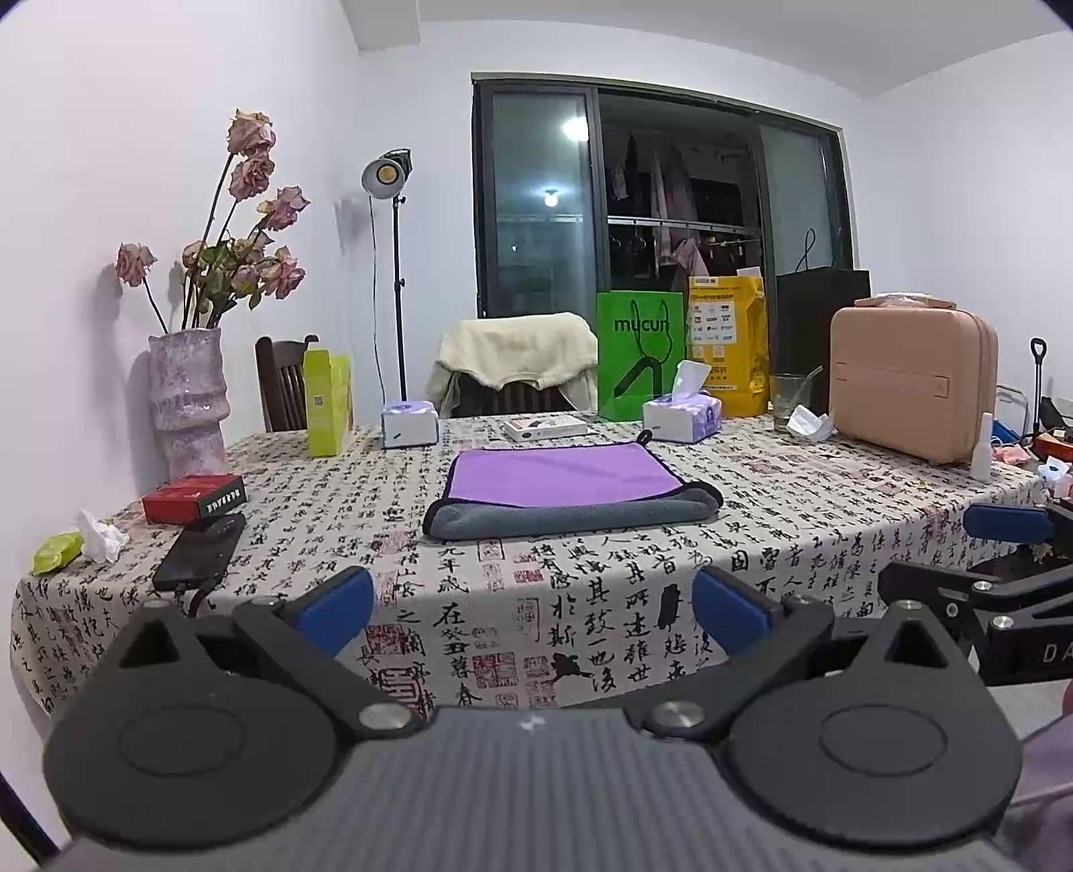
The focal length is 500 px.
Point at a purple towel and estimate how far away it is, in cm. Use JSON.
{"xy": [587, 473], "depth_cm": 62.7}
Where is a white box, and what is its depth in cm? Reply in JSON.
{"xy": [408, 425], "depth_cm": 83.5}
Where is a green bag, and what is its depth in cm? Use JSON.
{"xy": [638, 325], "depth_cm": 97.5}
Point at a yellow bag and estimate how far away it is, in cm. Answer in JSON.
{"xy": [728, 307], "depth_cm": 96.7}
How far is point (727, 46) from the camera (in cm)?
208.3
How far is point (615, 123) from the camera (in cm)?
311.1
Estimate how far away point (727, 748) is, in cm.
5.0
